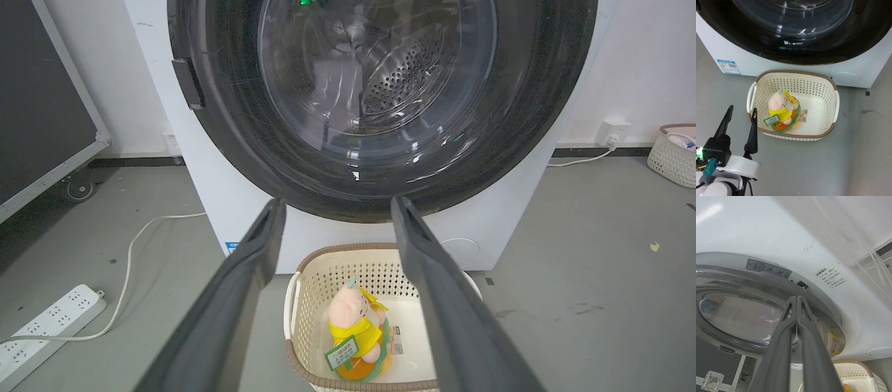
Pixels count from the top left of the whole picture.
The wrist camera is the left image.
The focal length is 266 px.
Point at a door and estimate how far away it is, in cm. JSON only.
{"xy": [244, 142], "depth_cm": 37.4}
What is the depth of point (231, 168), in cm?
44.0
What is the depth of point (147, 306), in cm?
60.4
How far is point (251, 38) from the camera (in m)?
0.34
